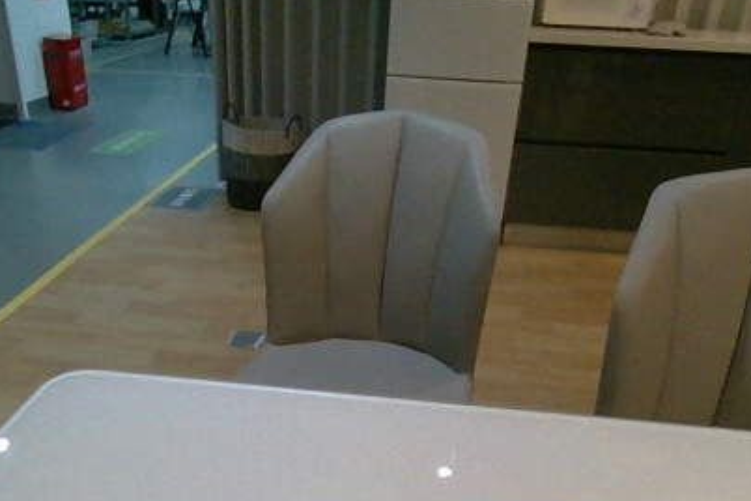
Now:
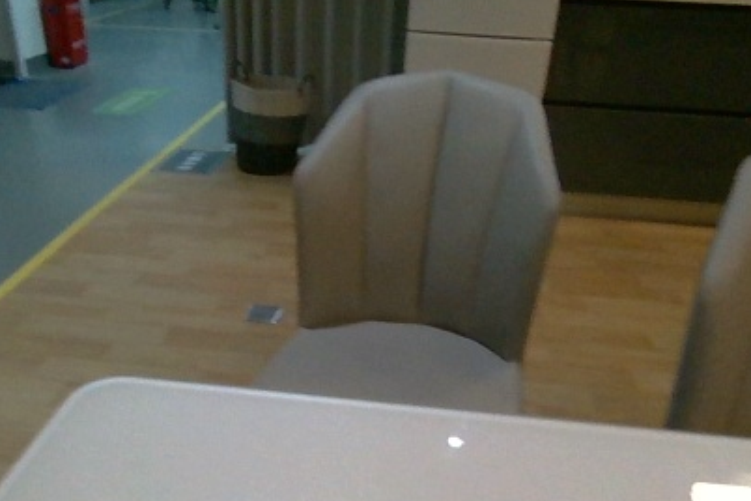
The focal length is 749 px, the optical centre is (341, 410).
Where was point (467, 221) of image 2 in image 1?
[421, 245]
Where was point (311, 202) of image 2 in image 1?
[277, 228]
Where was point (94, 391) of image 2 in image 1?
[59, 382]
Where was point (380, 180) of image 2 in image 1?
[341, 208]
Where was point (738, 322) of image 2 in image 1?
[654, 331]
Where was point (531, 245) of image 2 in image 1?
[476, 266]
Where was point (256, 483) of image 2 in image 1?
[196, 456]
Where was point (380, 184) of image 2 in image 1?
[341, 212]
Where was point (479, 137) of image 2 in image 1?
[429, 169]
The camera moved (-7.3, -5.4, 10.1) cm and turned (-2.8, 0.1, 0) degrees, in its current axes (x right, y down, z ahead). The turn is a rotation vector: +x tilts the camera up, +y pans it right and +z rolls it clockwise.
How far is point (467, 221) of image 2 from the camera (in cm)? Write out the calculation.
Match in image 1: (421, 245)
Lens distortion: small
With the camera's turn undone = (421, 245) rotated by (2.8, -0.1, 0) degrees = (421, 206)
Parallax in x = 421 - 467 = -46 px
Pixels from centre = 421 - 341 = 80 px
Depth = (focal length * move right - pixels from centre * move ahead) / parallax = (749 * (-7.3) - 80 * 10.1) / (-46) = (-5467.7 - 808) / (-46) = -6275.7 / (-46) = 136.4 cm
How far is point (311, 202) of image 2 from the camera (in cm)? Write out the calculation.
Match in image 1: (277, 228)
Lens distortion: small
With the camera's turn undone = (277, 228) rotated by (2.8, -0.1, 0) degrees = (275, 189)
Parallax in x = 275 - 311 = -36 px
Pixels from centre = 275 - 341 = -66 px
Depth = (focal length * move right - pixels from centre * move ahead) / parallax = (749 * (-7.3) - (-66) * 10.1) / (-36) = (-5467.7 - (-666.6)) / (-36) = -4801.1 / (-36) = 133.4 cm
